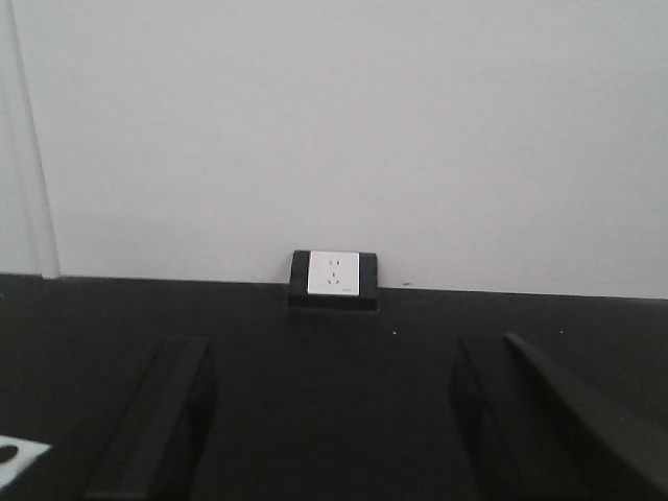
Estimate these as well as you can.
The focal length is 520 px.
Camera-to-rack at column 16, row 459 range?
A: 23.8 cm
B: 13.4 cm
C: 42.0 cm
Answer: C
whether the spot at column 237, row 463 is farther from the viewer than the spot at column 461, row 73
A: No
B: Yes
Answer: A
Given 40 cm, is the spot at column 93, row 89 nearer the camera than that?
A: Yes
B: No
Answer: B
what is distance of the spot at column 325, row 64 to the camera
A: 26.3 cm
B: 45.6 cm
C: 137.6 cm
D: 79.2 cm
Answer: D
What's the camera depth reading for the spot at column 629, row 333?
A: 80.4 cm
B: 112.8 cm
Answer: A
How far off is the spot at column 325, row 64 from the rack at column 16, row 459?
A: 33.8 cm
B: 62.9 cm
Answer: B
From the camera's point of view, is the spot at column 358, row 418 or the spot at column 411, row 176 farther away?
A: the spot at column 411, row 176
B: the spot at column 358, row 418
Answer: A
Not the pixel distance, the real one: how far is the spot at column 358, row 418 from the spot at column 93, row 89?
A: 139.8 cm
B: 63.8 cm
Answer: B
